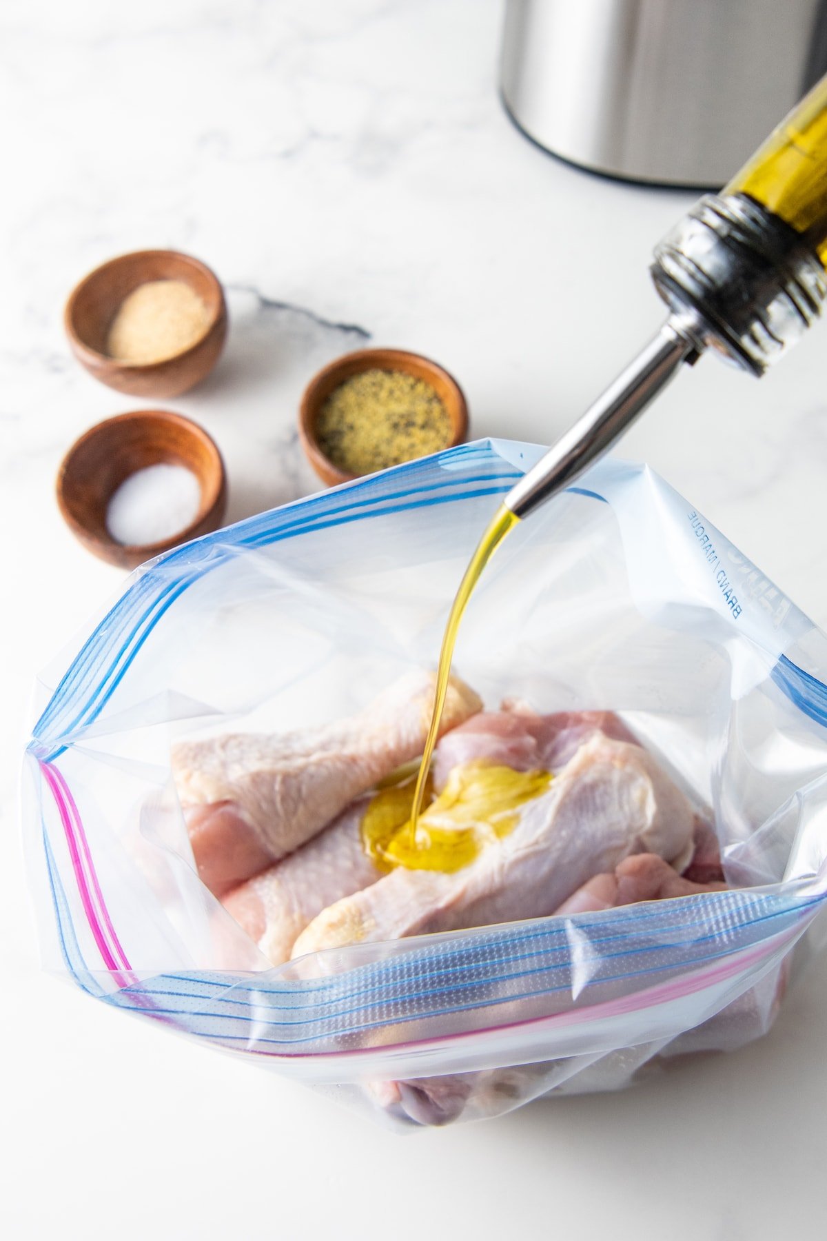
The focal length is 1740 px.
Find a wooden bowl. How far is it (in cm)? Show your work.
Position in the image: (120, 462)
Edge pixels: (58, 505), (217, 449)
Size in pixels = √((217 - 58)² + (505 - 449)²) = 169 px
Actual size ≈ 6.6 cm
Distance from the camera = focal length × actual size / size in pixels = 1740 × 6.6 / 169 = 68.0 cm
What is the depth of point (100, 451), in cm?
68.2
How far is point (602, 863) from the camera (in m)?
0.55
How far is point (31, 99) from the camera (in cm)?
85.0
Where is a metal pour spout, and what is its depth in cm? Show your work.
Position in the image: (603, 420)
Edge pixels: (513, 511), (685, 335)
Size in pixels = √((685 - 513)² + (511 - 335)²) = 246 px
Actual size ≈ 6.2 cm
Distance from the camera = focal length × actual size / size in pixels = 1740 × 6.2 / 246 = 43.9 cm
